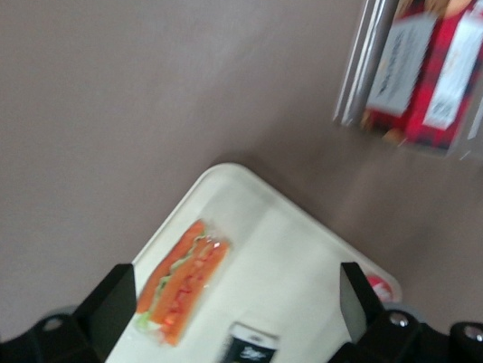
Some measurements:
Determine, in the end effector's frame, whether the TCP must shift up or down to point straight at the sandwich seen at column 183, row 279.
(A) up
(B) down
B
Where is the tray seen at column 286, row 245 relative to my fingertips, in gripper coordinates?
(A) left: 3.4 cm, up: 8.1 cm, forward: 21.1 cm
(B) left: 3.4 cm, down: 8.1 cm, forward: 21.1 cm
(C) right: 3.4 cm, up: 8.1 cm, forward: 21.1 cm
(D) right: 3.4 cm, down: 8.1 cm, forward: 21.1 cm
D
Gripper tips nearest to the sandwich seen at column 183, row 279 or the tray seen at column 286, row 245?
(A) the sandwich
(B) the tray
A
